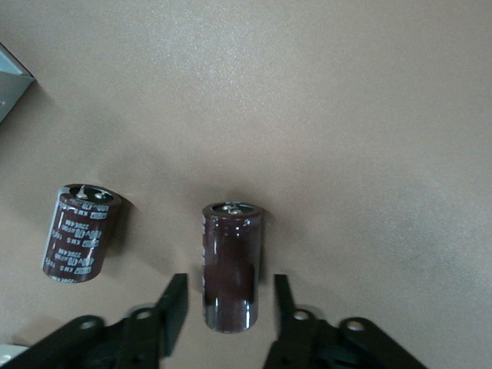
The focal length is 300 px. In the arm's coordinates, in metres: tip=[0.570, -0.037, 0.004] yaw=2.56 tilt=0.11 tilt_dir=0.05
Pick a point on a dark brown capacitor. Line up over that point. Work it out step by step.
Dark brown capacitor: pixel (231, 266)
Going straight down, the gripper lands at: (229, 300)
Gap right in the image ≈ 0.005 m
Gap up in the image ≈ 0.029 m
Image right, in the arm's axes = (cos(yaw), sin(yaw)) = (cos(2.56), sin(2.56)) = (-0.836, 0.549)
Image up, in the arm's axes = (-sin(yaw), cos(yaw)) = (-0.549, -0.836)
Move = gap right · image right + gap up · image up = 0.005 · (-0.836, 0.549) + 0.029 · (-0.549, -0.836) = (-0.020, -0.021) m
Goal = tip + move = (0.570, -0.037) + (-0.020, -0.021) = (0.550, -0.058) m
Length of the move = √((-0.020)² + (-0.021)²) = 0.029 m
Already lined up (within 0.02 m)? 0.029 ≥ 0.02, so no
